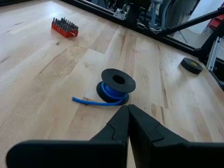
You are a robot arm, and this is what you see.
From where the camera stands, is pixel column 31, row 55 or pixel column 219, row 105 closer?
Pixel column 31, row 55.

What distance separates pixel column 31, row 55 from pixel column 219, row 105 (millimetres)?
486 millimetres.

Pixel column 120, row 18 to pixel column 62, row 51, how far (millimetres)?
406 millimetres.

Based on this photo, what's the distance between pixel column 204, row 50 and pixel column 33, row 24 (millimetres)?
686 millimetres.

